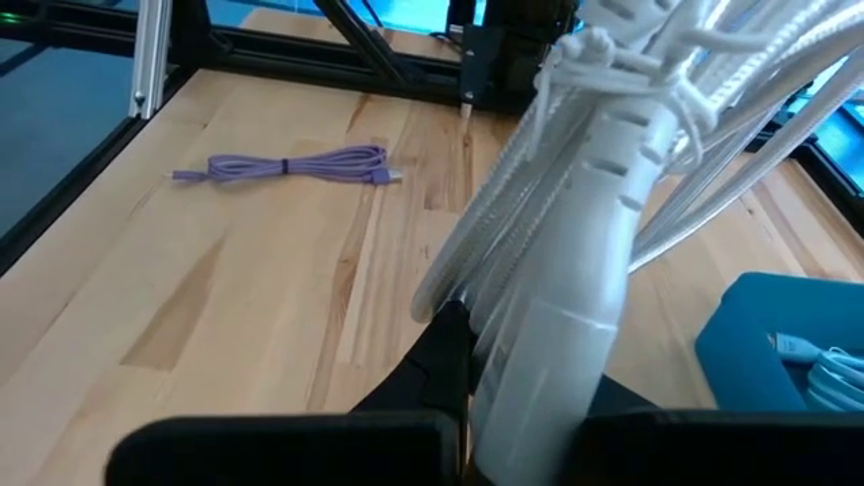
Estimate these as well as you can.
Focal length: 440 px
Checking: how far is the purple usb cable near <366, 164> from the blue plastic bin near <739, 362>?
322 mm
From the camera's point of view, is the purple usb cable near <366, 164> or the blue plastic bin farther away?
the purple usb cable
